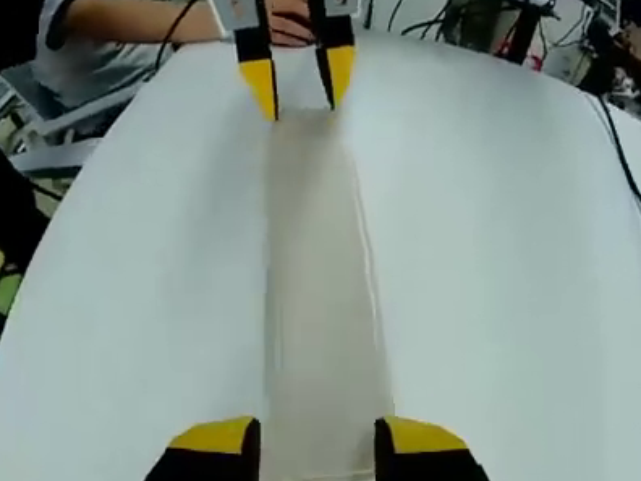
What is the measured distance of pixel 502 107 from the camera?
1.008ft

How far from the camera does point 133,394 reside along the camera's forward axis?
0.156m

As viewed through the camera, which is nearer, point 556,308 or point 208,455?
point 208,455

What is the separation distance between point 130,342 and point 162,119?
21.2cm

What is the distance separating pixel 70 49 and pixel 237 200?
61.9 cm

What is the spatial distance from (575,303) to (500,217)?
0.279ft

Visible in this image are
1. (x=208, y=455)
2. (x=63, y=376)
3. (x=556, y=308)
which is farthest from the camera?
(x=556, y=308)

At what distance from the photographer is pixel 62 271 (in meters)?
0.197

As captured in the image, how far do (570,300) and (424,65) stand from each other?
0.292m

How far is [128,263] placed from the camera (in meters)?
0.202

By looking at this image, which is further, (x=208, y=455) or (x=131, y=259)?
(x=131, y=259)

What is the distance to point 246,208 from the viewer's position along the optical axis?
8.89 inches

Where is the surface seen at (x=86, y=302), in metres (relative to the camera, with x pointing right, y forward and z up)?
(-0.156, 0.186, -0.038)

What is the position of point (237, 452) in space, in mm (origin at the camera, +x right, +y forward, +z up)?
(-24, 83, -61)

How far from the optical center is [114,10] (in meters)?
0.338

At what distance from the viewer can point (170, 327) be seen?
17.9cm

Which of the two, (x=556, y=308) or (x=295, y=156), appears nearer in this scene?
(x=556, y=308)

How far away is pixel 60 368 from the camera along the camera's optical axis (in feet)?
0.523

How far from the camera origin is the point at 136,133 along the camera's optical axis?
0.276 m

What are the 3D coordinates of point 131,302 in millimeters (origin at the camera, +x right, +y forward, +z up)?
(-118, 187, -36)

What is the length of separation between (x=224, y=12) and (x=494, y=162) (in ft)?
0.767

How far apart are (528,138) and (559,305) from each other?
0.584 ft

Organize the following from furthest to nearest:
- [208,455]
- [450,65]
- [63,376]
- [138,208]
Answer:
[450,65], [138,208], [63,376], [208,455]
